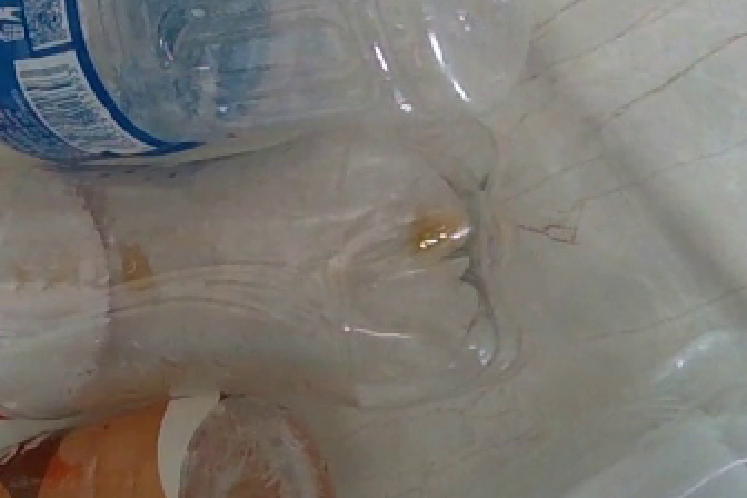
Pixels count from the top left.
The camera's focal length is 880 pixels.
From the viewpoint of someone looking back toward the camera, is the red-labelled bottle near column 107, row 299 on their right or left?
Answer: Right
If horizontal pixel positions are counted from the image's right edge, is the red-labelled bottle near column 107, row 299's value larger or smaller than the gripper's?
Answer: Larger
